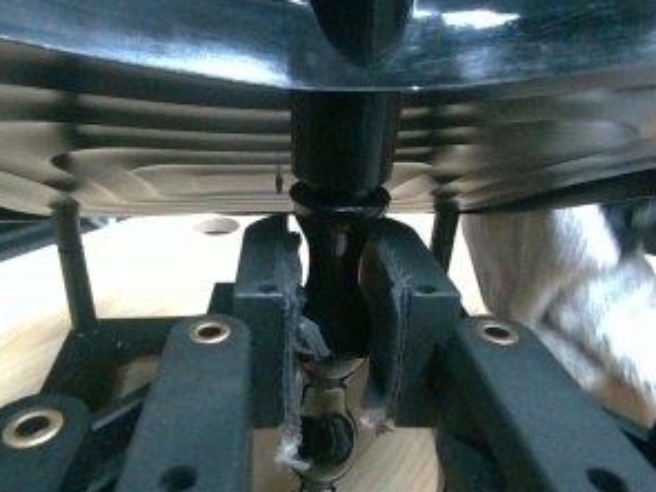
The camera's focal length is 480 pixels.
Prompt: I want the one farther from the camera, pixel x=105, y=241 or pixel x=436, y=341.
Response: Pixel x=105, y=241

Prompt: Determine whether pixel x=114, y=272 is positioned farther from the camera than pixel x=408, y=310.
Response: Yes

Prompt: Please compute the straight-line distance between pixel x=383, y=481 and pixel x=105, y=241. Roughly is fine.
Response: 0.36 m

